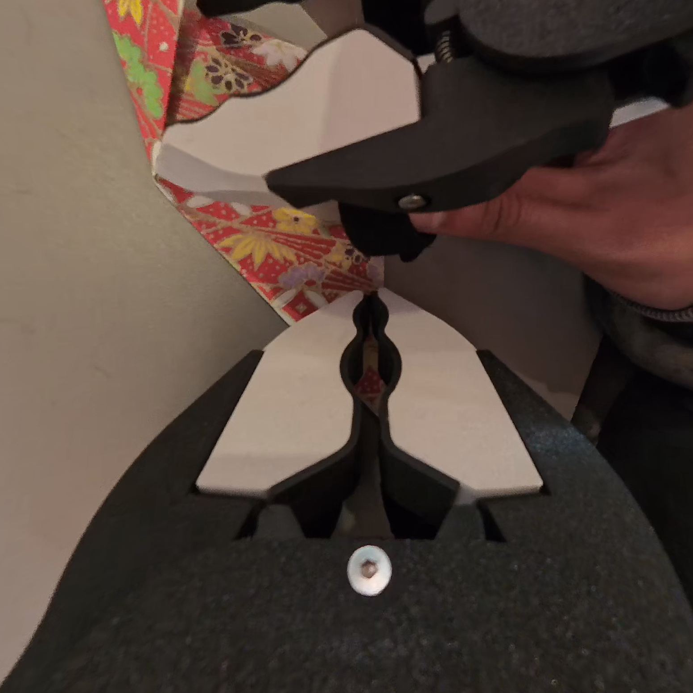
Measure the straight-line distance from the point at 532,220 to the red floral folded paper seen at 271,249. Tell me briefly.
approx 9.0 cm
Can you tell how far the point at 57,290 is from the camera? Tell me briefly.
The depth is 11.6 cm.
Is the point at 270,333 nearer to the camera than the point at 233,408, or the other way round? Tell me briefly.
Looks like the point at 233,408.
Need to know the nearer one: the red floral folded paper seen at 271,249 or the point at 688,260. Tell me briefly.
Going with the point at 688,260.
Depth reading at the point at 173,339? Tell me briefly.
12.5 cm from the camera.
Which is the far one, the point at 532,220 or the point at 358,628? Tell me briefly.
The point at 532,220, I'd say.
